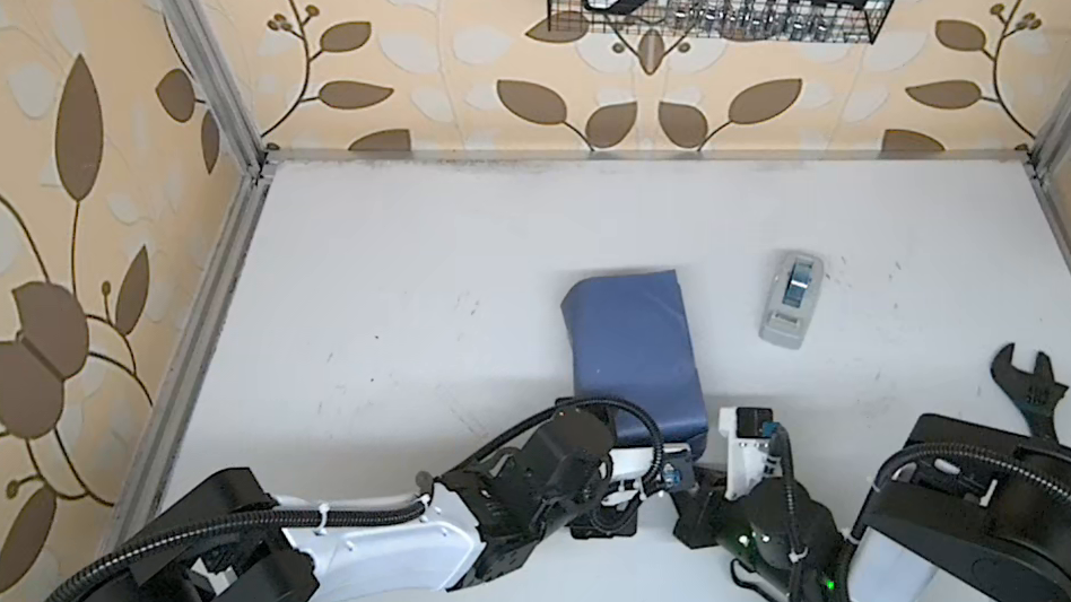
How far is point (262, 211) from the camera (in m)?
1.179
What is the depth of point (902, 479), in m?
0.581
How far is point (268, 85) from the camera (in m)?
1.179
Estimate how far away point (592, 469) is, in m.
0.687
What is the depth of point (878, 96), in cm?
118.3
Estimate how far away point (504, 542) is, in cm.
63.0
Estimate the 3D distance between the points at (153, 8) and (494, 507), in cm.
77.2
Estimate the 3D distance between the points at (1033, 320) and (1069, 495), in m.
0.600
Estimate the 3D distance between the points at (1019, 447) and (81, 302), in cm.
88.9
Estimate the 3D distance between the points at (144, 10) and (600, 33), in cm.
56.8
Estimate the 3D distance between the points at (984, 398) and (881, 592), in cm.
41.2
